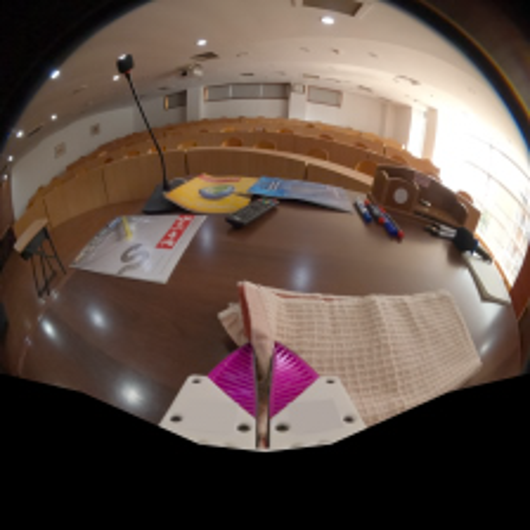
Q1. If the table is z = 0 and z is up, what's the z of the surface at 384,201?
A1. Measured up from the table, the surface at 384,201 is at 2.4 centimetres.

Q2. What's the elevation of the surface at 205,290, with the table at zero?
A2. Relative to the table, the height of the surface at 205,290 is 0.0 centimetres.

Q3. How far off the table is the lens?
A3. The camera is 20.4 centimetres above the table.

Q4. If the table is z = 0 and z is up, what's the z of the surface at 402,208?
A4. Measured up from the table, the surface at 402,208 is at 2.2 centimetres.

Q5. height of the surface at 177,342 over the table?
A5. The surface at 177,342 is 0.0 centimetres above the table.

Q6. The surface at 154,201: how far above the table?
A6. Relative to the table, the height of the surface at 154,201 is 2.1 centimetres.

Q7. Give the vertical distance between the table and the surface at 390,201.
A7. Relative to the table, the height of the surface at 390,201 is 3.0 centimetres.

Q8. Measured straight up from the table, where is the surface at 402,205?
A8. Relative to the table, the height of the surface at 402,205 is 2.9 centimetres.

